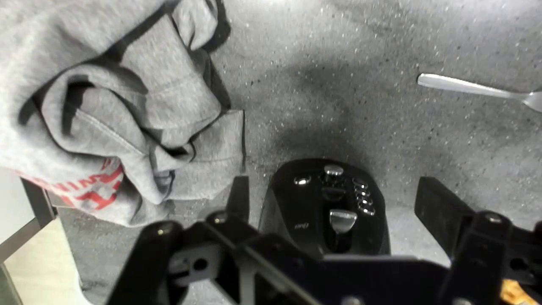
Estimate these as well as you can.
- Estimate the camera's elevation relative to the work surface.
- 396 millimeters
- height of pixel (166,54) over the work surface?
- 82 millimeters
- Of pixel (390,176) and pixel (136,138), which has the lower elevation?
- pixel (390,176)
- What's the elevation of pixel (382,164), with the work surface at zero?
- 0 millimeters
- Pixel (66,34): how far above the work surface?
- 144 millimeters
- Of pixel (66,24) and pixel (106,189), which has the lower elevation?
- pixel (106,189)
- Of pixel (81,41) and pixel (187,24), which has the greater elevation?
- pixel (81,41)
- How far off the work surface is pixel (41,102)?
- 168 millimeters
